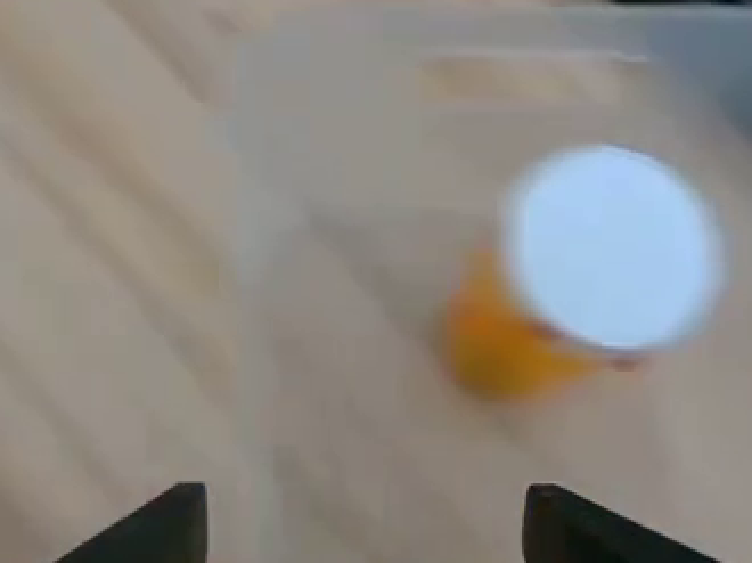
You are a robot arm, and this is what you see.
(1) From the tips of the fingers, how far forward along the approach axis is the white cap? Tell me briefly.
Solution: The white cap: 6.0 cm.
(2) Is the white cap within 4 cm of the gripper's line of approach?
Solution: No.
